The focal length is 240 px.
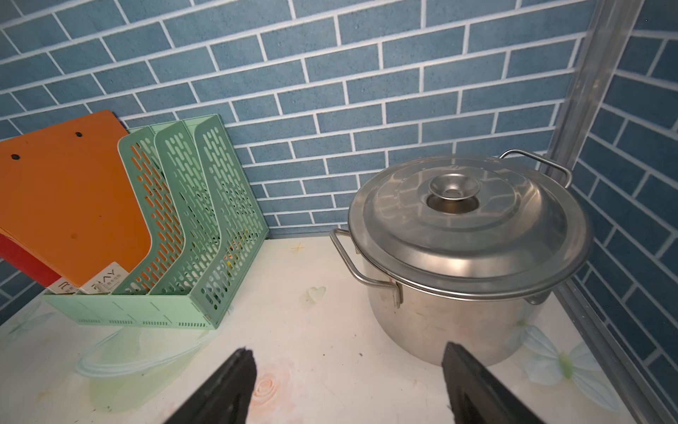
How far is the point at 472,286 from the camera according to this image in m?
0.226

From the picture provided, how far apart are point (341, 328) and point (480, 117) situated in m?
0.401

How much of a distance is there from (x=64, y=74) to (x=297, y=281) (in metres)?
0.589

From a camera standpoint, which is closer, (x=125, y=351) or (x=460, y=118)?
(x=460, y=118)

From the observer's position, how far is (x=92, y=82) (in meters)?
0.464

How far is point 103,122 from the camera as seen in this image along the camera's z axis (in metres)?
0.465

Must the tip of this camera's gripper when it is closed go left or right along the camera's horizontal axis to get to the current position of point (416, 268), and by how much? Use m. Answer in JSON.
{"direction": "right", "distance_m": 0.078}

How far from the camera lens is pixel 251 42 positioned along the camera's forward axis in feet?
1.309

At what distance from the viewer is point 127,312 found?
447 millimetres

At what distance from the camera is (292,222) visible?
0.609 m

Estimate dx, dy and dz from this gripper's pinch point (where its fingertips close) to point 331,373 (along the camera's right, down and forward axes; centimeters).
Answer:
(-1.6, 15.8, 25.1)

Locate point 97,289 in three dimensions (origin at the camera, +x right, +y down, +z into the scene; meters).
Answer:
(-0.447, 0.118, 0.434)

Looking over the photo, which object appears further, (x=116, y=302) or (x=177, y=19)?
(x=116, y=302)

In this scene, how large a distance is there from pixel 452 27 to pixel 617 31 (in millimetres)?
199

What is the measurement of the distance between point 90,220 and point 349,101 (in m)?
0.510

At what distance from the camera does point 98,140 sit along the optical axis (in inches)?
17.70

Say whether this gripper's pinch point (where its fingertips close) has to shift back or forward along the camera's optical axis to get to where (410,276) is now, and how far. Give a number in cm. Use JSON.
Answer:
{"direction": "forward", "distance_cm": 14.9}

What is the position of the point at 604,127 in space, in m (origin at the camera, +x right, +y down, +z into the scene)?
(0.384, -0.126, 0.348)

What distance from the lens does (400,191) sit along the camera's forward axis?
333mm

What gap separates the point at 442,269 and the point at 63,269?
0.597 meters

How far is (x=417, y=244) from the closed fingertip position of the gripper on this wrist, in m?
0.187

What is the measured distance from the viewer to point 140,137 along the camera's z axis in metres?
0.477

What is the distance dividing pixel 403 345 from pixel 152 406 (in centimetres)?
38.6

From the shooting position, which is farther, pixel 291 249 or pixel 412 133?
pixel 291 249

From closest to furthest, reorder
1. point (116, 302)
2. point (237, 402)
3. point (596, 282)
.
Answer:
point (237, 402) → point (596, 282) → point (116, 302)

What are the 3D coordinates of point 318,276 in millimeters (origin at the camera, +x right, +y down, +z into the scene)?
(-48, 112, 495)

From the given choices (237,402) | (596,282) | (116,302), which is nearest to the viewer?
(237,402)
